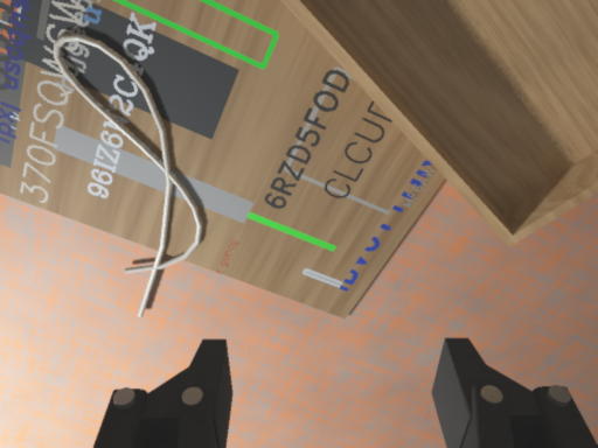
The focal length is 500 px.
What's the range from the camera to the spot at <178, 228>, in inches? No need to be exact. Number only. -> 12
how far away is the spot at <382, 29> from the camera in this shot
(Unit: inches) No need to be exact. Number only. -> 9
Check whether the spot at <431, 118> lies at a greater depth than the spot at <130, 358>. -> no
